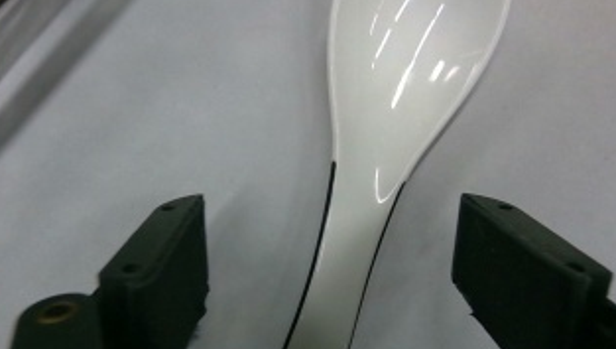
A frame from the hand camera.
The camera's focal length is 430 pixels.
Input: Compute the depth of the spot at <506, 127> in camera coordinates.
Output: Around 12.3 centimeters
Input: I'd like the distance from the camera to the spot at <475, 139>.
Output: Around 12.2 centimeters
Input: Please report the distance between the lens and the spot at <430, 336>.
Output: Around 11.7 centimeters
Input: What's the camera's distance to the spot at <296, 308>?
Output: Around 11.6 centimeters
